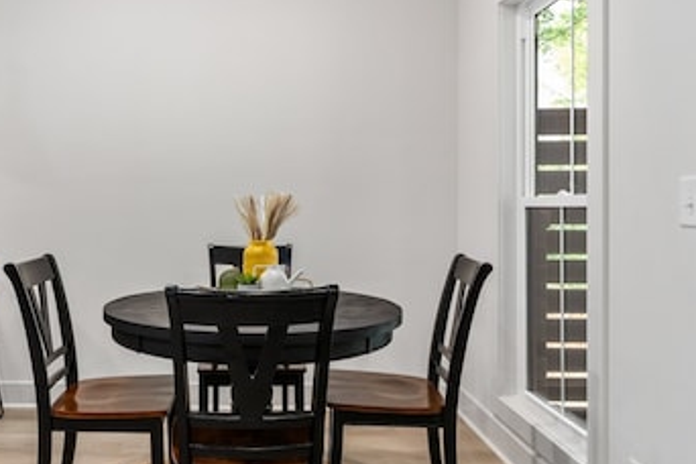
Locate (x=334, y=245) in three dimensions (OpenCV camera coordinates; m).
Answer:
(-0.09, 0.07, 3.64)

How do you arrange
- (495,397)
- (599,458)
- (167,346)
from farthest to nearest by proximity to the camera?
1. (495,397)
2. (599,458)
3. (167,346)

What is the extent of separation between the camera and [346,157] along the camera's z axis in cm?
363

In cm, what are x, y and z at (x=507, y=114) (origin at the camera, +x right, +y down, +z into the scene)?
(69, -53, 310)

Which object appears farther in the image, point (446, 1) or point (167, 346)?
point (446, 1)

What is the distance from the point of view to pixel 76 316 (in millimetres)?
3395

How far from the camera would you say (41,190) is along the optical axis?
3.37 metres

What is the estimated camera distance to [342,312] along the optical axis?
2181 millimetres

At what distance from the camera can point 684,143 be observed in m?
1.82

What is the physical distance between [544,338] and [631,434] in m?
0.93

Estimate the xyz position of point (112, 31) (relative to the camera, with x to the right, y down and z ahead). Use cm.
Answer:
(-128, -110, 340)

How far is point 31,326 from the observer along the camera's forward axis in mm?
1920

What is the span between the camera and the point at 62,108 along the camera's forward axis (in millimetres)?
3370

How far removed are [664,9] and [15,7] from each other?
307 cm

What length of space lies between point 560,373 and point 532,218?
2.19 ft

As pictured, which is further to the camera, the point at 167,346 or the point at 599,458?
the point at 599,458

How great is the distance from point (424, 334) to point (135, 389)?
188cm

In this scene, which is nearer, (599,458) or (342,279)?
(599,458)

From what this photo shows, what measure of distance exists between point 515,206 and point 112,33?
2.26 metres

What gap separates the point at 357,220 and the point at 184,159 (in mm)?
1007

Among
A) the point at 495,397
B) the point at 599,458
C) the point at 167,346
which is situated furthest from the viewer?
the point at 495,397

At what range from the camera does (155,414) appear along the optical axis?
77.0 inches

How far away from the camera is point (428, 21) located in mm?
3671
